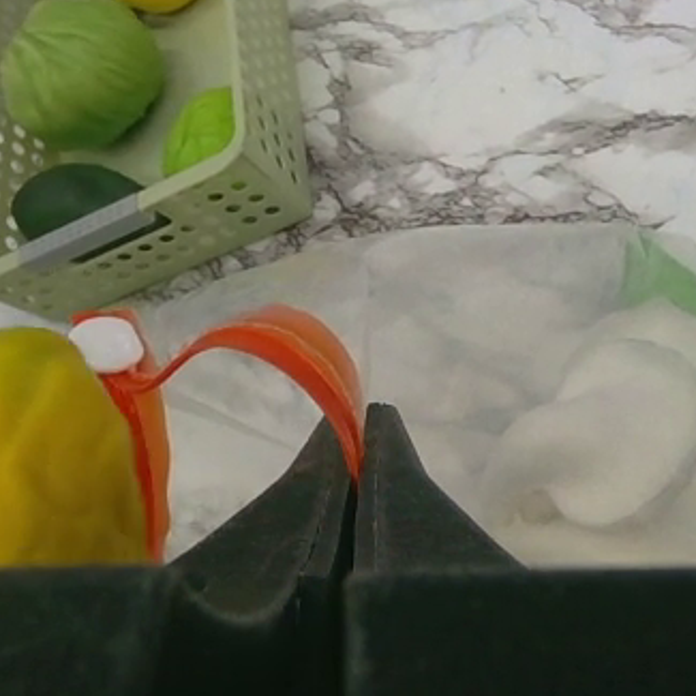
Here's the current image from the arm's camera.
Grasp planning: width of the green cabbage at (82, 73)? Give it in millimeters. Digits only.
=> 87
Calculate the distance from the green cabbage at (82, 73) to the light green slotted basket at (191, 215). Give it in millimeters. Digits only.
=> 135
